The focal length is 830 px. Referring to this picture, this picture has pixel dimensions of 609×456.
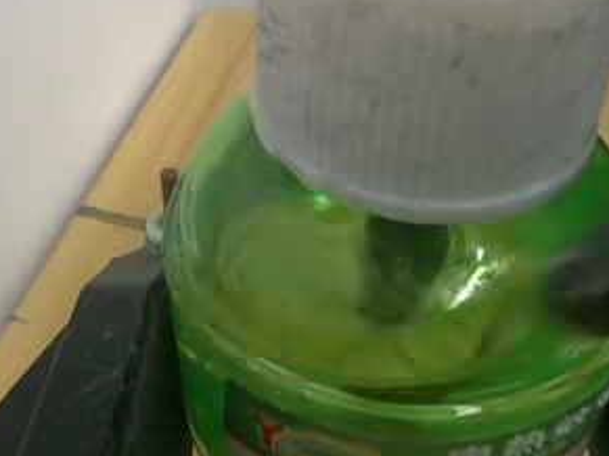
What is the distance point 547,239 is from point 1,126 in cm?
30.8

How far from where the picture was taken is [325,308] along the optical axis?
63mm

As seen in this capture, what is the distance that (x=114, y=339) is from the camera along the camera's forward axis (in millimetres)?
70

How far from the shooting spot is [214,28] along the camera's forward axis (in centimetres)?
54.7

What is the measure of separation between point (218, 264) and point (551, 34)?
0.104ft

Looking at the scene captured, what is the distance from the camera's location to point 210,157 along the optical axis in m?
0.07

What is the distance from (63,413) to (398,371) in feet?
0.09

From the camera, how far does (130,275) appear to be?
0.257 feet

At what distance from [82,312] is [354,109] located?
0.03m

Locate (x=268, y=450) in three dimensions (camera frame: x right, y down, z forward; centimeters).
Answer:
(-0.3, 1.8, 6.8)

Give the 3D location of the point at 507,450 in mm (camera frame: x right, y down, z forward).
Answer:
(15, 17, 64)

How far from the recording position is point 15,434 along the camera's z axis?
6.4 centimetres

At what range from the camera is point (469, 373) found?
0.203 ft

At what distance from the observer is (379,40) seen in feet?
0.17

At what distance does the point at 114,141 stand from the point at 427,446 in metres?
0.41

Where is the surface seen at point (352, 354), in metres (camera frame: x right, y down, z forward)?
(0.004, 0.009, 0.062)

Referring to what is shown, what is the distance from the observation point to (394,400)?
6.2cm
